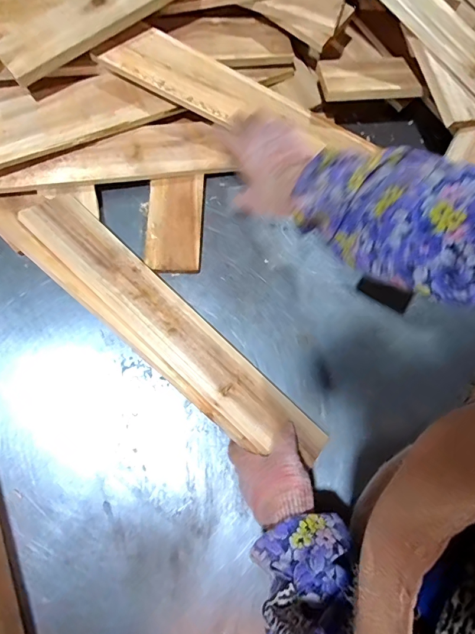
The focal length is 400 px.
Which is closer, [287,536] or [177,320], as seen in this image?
[287,536]

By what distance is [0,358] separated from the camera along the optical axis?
0.544 metres

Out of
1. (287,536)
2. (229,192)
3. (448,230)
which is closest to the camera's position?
(448,230)

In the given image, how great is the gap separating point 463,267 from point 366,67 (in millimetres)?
446

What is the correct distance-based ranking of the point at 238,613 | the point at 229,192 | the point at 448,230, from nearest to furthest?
1. the point at 448,230
2. the point at 238,613
3. the point at 229,192

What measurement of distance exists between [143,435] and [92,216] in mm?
311

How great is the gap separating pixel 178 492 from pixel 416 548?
0.405 meters

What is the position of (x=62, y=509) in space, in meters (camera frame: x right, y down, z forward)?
(-0.224, 0.246, 0.510)

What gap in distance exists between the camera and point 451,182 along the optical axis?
0.357 meters

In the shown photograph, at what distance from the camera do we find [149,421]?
1.792 feet

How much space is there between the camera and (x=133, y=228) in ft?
1.971

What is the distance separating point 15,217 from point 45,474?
0.337 meters

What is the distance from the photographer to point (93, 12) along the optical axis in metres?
0.522

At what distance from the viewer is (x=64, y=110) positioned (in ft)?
1.777

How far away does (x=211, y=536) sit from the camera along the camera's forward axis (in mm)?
526

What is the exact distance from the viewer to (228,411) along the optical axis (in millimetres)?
501

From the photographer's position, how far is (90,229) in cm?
54.3

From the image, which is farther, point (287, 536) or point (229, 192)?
point (229, 192)

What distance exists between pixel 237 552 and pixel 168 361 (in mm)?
267

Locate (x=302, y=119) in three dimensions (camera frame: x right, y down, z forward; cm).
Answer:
(9.9, -30.0, 60.6)

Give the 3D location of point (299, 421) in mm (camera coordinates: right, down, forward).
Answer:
(83, 139, 527)

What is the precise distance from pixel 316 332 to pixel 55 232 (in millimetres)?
386
